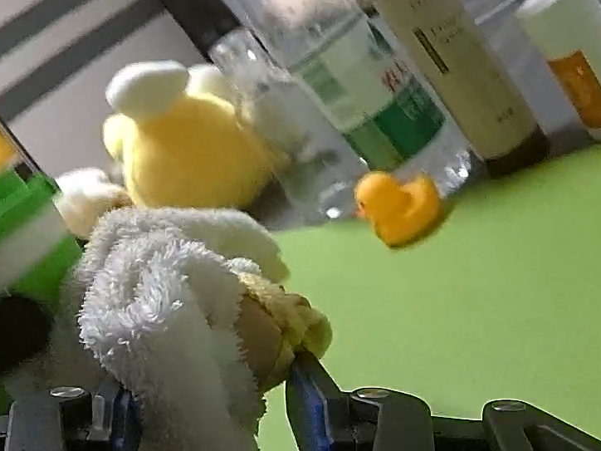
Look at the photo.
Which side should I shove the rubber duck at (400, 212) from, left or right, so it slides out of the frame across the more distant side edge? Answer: right
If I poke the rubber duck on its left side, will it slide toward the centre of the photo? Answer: no
